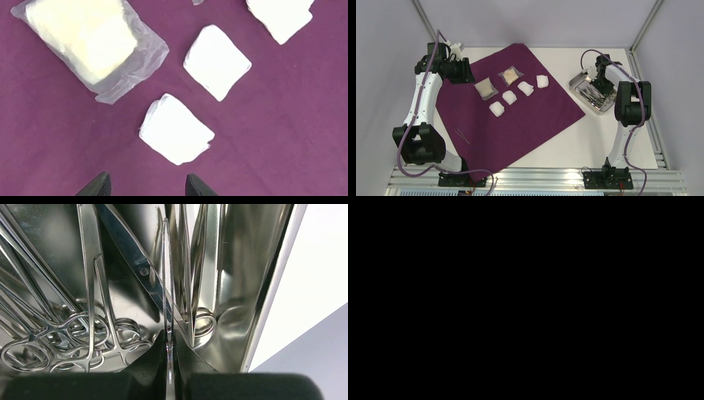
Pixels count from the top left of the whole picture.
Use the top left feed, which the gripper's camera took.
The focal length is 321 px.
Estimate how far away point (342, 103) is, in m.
0.43
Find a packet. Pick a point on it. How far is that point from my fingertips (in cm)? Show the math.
Where the fingertips would meet: pixel (147, 181), depth ≈ 14.9 cm
Packet: pixel (87, 26), depth ≈ 29.0 cm
Forward = object depth − fingertip depth = 29.0 − 14.9 = 14.1 cm
Right of the fingertips ≈ -5.6 cm
Down from the fingertips ≈ -12.2 cm
Total distance = √(forward² + right² + down²) = √(14.1² + (-5.6)² + (-12.2)²) = 19.5 cm
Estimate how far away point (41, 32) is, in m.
0.28
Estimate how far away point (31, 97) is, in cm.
30.8
